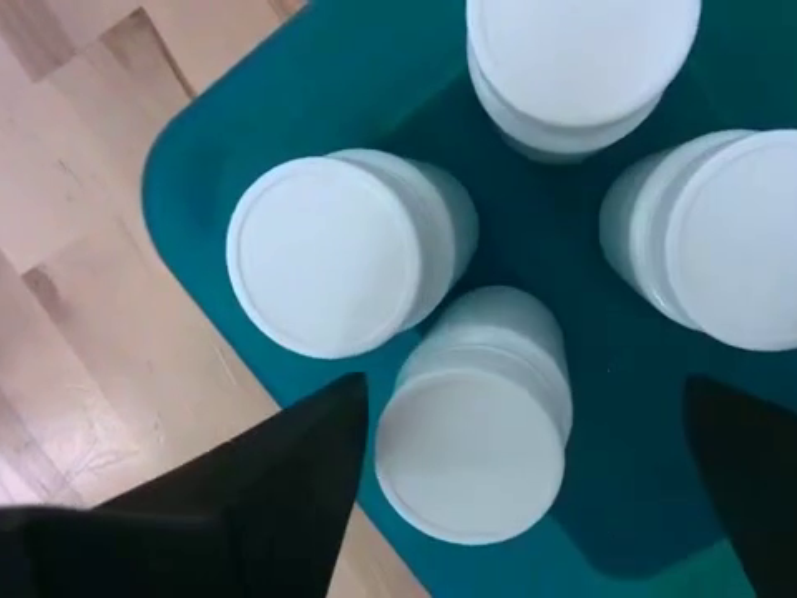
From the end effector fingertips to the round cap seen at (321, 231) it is 5.2 cm.
